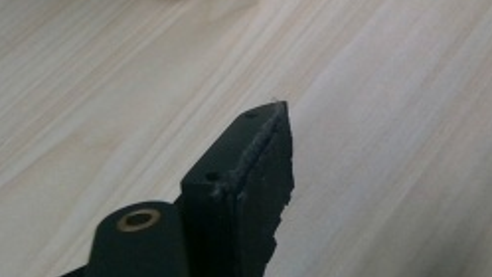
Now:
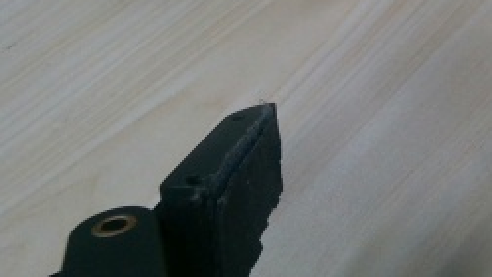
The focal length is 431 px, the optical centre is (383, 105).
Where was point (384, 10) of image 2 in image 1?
[275, 31]
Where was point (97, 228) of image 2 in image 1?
on the gripper
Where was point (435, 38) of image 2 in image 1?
[325, 56]
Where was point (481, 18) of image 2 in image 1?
[369, 31]
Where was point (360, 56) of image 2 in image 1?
[251, 81]
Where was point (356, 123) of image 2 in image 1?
hidden
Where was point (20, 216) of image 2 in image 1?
out of view
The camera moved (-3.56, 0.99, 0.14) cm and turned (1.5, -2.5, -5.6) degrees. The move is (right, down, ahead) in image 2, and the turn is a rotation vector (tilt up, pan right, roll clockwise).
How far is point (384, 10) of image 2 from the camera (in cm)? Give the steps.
Same point in image 1: (275, 31)
Lens distortion: small
With the camera's turn undone = (275, 31) rotated by (-1.5, 2.5, 5.6) degrees = (302, 34)
Disparity in x = 302 - 384 = -82 px
Pixels from centre = 302 - 383 = -81 px
Depth = (focal length * move right - pixels from centre * move ahead) / disparity = (431 * (-3.56) - (-81) * 0.14) / (-82) = (-1534.36 - (-11.34)) / (-82) = -1523.02 / (-82) = 18.6 cm
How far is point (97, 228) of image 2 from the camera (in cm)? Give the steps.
Same point in image 1: it moves with the camera, so can't triangulate
Depth by eye ≈ 6.6 cm
